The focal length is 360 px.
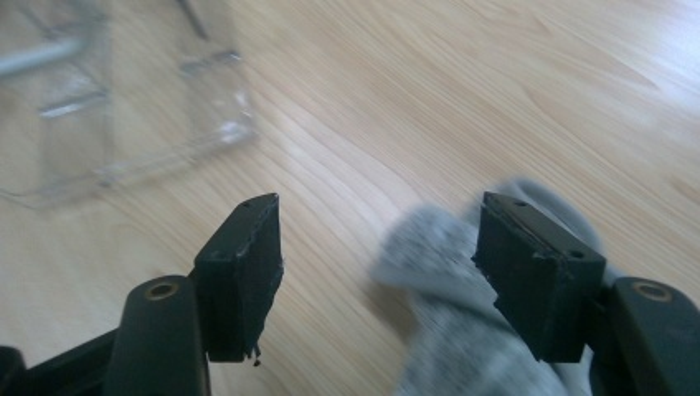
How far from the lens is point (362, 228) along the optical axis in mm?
198

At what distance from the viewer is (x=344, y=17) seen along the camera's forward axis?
0.263 meters

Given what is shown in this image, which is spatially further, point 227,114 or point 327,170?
point 227,114

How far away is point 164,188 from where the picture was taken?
8.64 inches

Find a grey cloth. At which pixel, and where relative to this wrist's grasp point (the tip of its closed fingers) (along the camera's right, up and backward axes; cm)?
[446,329], offset (3.6, -5.4, -5.2)

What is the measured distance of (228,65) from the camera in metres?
0.254

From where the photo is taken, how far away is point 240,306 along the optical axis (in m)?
0.069

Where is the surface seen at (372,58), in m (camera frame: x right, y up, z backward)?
(0.016, 0.095, -0.245)

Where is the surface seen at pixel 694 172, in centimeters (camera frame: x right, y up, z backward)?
(18.8, 1.4, -19.4)

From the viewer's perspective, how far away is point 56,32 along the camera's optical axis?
286mm

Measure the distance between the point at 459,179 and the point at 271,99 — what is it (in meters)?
0.131

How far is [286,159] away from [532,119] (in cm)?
15.1

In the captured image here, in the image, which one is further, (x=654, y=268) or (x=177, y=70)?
(x=177, y=70)

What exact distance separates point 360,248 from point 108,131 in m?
0.190

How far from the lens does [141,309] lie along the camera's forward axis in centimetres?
6.0

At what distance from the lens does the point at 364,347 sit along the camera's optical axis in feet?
0.573

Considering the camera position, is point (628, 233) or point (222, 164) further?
point (222, 164)

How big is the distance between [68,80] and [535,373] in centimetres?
34.9
